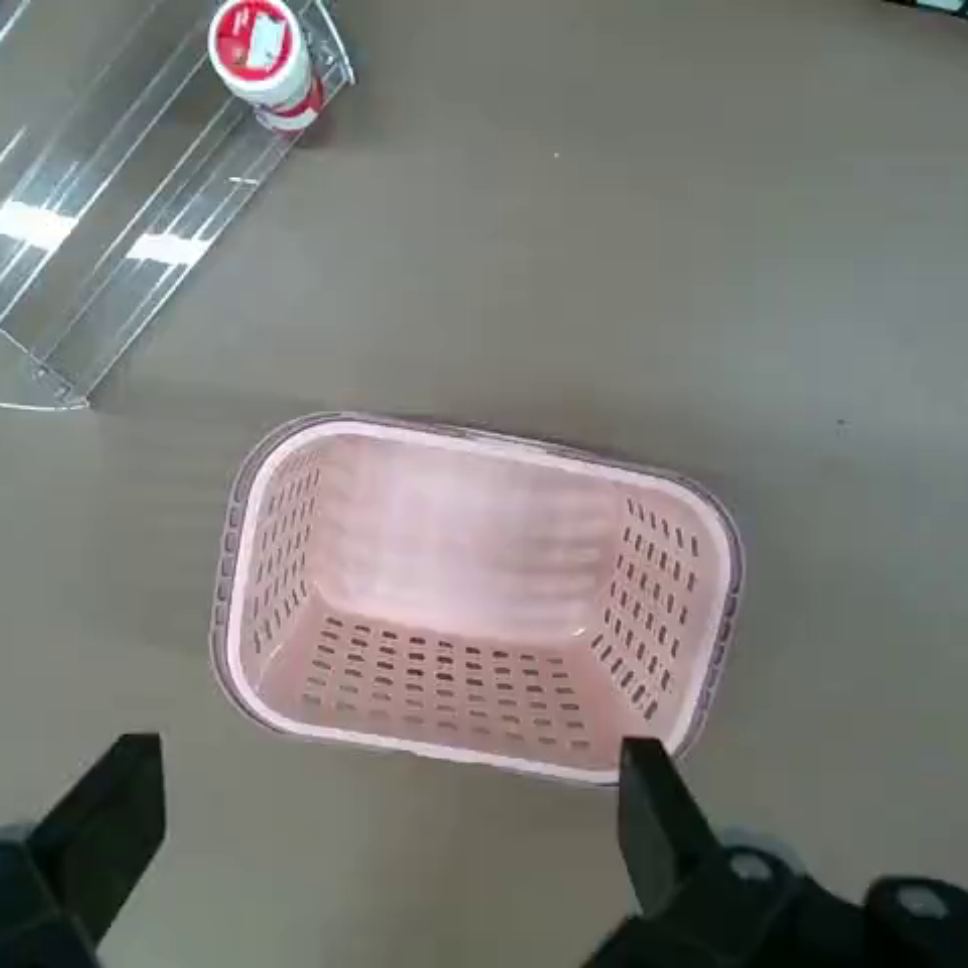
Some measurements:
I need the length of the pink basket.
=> approx. 29.9 centimeters
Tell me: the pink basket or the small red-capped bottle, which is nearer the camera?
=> the small red-capped bottle
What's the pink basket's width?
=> approx. 20.0 centimeters
